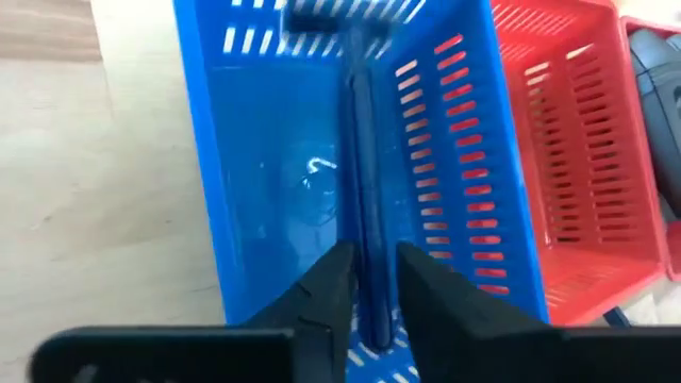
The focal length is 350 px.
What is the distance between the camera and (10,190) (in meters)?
0.109

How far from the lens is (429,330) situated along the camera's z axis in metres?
0.076

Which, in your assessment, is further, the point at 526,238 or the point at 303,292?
the point at 526,238

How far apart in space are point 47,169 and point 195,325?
7.7 cm

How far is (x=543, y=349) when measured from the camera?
0.129 ft

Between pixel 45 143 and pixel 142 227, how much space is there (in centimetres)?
4.1

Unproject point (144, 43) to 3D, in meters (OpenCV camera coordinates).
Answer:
(-0.078, -0.059, 0.133)

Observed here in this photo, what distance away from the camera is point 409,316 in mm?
90

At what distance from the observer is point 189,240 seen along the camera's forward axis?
138mm

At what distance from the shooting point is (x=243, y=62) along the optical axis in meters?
0.154

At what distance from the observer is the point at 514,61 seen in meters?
0.230

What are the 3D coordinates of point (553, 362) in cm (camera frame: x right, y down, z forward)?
(2.3, 1.9, 3.8)

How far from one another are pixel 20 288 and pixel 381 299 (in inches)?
4.56

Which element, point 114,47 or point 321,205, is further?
point 321,205

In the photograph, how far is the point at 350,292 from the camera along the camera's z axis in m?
0.085

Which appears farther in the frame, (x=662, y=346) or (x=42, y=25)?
(x=42, y=25)

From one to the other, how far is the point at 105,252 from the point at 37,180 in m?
0.032
